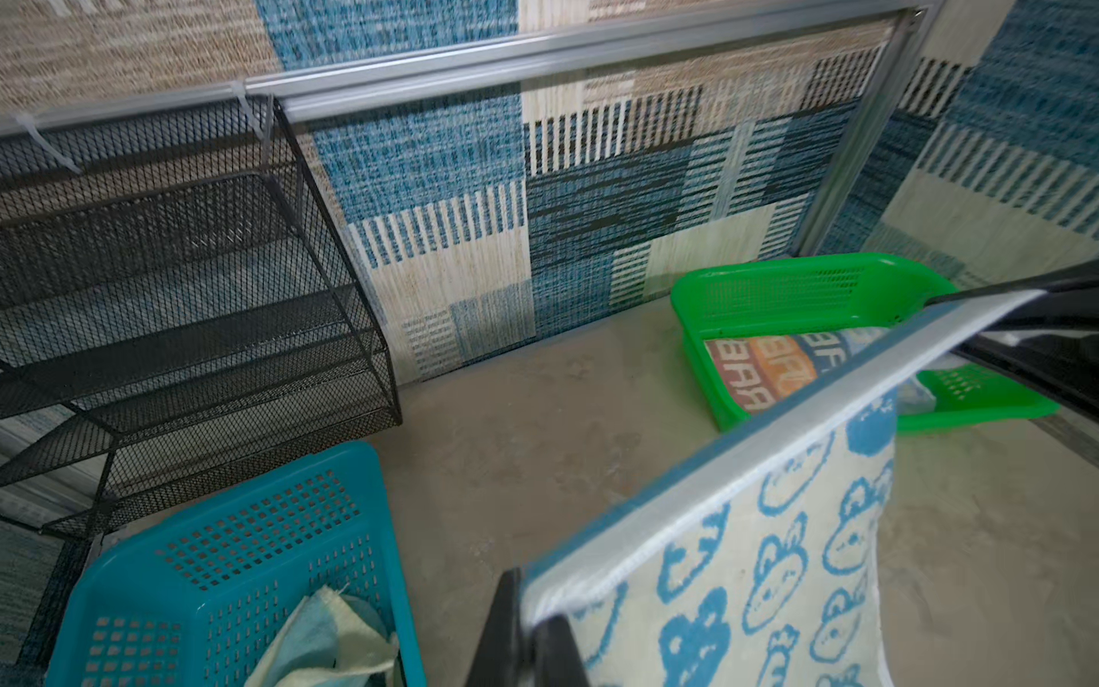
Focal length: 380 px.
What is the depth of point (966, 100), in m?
0.503
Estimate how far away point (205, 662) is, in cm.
37.5
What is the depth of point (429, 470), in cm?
49.6
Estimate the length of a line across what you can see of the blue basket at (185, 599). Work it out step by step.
Physical size: about 28.1 cm
Edges: (93, 564), (399, 564)
Size in pixels = 399 - 93 = 306 px
